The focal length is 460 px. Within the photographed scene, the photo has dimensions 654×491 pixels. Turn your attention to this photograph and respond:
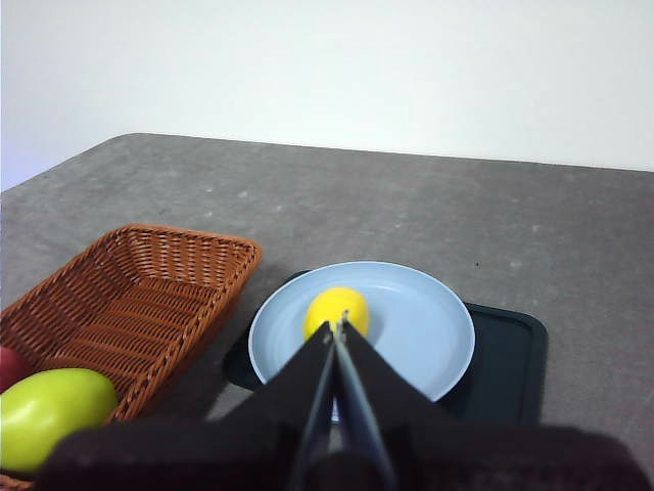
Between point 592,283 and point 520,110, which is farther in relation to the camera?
point 520,110

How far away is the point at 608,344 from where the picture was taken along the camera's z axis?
40.8cm

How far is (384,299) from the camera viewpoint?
461 millimetres

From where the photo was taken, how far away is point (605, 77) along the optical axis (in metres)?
0.614

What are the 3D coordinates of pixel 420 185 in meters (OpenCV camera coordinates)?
(0.127, -0.087, 0.684)

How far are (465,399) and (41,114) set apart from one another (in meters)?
1.109

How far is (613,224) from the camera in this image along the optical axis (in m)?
0.558

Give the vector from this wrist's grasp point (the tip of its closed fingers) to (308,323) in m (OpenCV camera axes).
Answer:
(-0.024, 0.038, 0.265)

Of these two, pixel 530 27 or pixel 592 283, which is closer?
pixel 592 283

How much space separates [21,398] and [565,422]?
1.273ft

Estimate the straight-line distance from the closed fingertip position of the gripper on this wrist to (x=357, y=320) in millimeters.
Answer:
269

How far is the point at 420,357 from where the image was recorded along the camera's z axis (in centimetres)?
39.9

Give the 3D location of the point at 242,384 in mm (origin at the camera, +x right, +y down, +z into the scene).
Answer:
(-80, 121, 400)

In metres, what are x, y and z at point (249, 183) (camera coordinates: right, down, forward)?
(-0.136, -0.097, 0.735)

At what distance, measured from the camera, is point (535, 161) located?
2.334 feet

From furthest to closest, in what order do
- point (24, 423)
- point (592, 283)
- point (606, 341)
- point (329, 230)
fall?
point (329, 230), point (592, 283), point (606, 341), point (24, 423)

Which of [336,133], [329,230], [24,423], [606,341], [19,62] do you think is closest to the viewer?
[24,423]

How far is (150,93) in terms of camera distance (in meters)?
0.912

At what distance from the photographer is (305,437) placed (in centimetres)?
7.9

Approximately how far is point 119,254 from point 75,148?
0.703 m

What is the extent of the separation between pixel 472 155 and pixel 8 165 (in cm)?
115.7

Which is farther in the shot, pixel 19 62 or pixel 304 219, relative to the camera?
pixel 19 62

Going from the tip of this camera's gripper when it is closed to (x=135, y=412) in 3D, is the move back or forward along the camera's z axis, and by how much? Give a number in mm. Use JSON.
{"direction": "forward", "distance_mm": 196}

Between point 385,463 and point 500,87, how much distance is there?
69.5 centimetres

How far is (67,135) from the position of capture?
41.55 inches

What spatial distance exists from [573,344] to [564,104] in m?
0.389

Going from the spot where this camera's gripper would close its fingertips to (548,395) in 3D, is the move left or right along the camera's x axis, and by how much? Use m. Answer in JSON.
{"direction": "right", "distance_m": 0.169}
